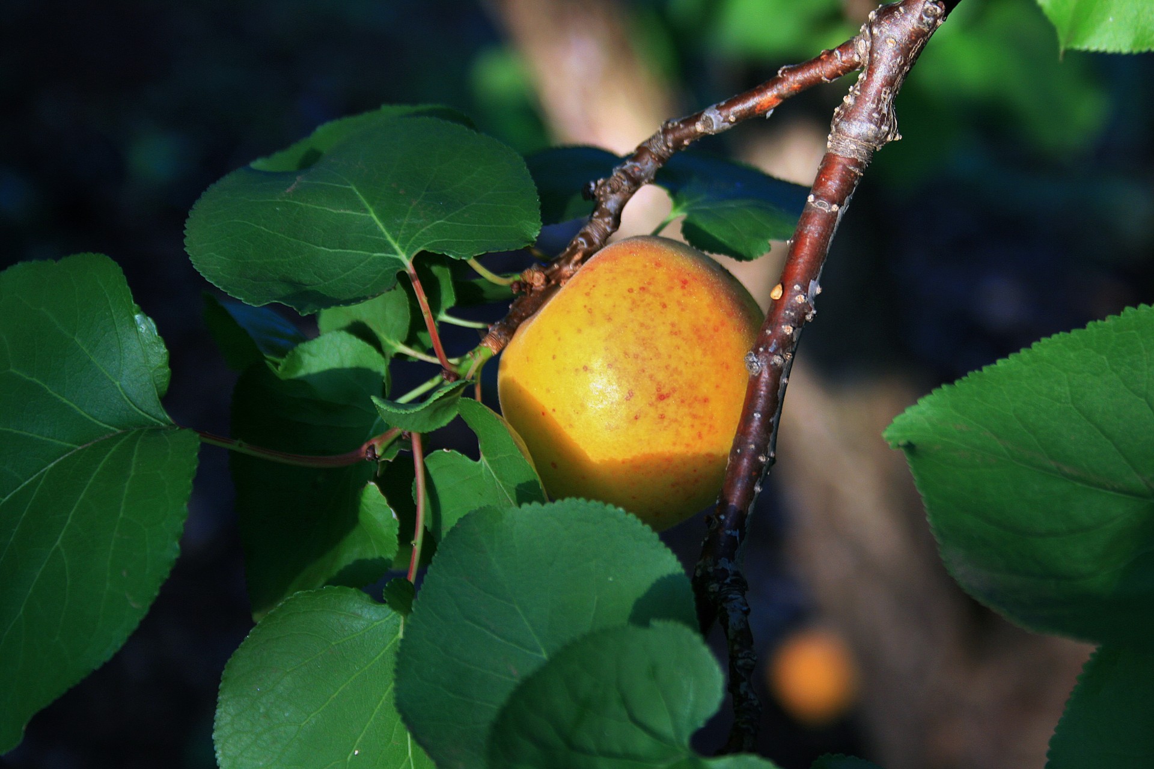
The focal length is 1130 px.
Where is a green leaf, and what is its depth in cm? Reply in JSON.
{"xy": [361, 214], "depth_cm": 18.6}
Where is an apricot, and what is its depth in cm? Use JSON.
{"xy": [634, 378], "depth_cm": 17.5}
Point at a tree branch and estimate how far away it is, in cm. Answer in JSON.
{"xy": [648, 166], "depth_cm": 19.3}
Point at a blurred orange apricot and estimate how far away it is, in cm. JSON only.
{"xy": [814, 677], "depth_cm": 57.8}
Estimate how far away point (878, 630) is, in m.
0.539
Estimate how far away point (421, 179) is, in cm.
18.6
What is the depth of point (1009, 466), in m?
0.149
